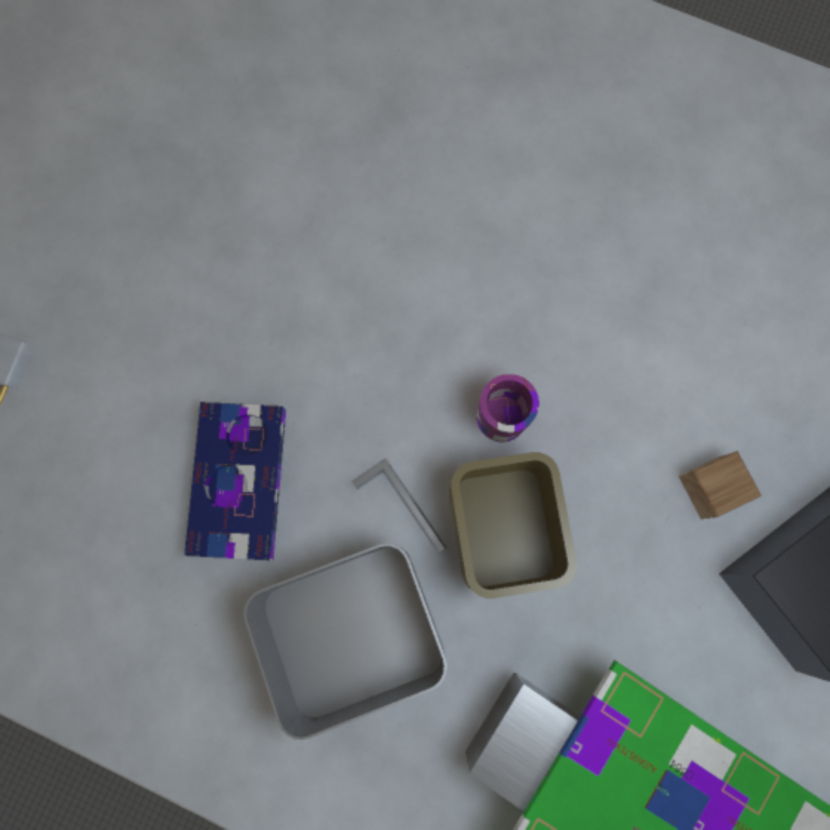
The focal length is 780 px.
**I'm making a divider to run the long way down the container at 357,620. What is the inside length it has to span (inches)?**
around 4.6 in

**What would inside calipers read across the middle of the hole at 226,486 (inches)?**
around 1.3 in

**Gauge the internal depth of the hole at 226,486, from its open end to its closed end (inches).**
around 0.3 in

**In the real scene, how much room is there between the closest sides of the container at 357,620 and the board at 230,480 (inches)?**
around 0.8 in

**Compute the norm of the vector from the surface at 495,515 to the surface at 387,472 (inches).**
around 3.6 in

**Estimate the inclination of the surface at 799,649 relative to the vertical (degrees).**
around 0°

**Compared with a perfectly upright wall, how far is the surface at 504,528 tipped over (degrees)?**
around 90°

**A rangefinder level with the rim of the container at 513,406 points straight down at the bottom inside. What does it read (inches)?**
around 2.2 in

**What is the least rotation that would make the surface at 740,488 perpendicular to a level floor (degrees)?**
around 90°

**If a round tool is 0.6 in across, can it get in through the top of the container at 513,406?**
yes

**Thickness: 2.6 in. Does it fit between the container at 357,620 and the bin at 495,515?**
no

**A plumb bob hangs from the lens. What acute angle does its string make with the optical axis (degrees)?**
around 10°

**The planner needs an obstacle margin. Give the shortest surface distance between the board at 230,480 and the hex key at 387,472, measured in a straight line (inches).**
around 2.2 in

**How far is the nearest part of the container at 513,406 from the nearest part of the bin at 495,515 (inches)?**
around 0.7 in

